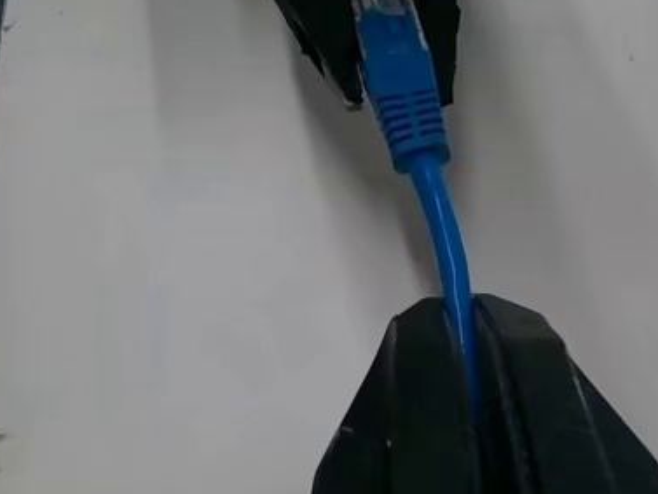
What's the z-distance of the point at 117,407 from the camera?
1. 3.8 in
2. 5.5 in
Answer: 2
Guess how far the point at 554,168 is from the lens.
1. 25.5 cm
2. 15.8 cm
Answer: 2
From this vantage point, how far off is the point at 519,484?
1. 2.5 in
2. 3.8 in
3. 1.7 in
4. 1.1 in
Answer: 1
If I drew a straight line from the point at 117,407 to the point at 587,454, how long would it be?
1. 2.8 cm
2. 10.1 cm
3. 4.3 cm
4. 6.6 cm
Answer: 2
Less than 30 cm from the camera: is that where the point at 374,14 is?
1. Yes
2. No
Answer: 1
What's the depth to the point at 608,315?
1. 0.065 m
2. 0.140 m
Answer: 2
